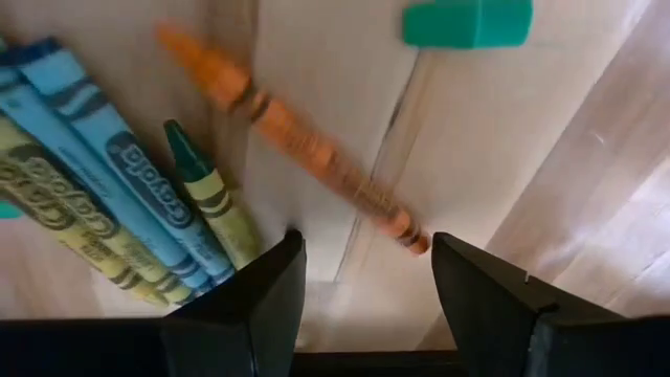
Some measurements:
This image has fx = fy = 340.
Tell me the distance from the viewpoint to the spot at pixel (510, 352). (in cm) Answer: 7
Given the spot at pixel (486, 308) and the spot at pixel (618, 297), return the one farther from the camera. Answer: spot at pixel (618, 297)
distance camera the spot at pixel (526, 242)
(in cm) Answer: 13
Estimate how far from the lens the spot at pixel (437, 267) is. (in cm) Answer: 10
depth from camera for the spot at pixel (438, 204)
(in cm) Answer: 11
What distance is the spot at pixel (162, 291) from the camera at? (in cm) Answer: 10
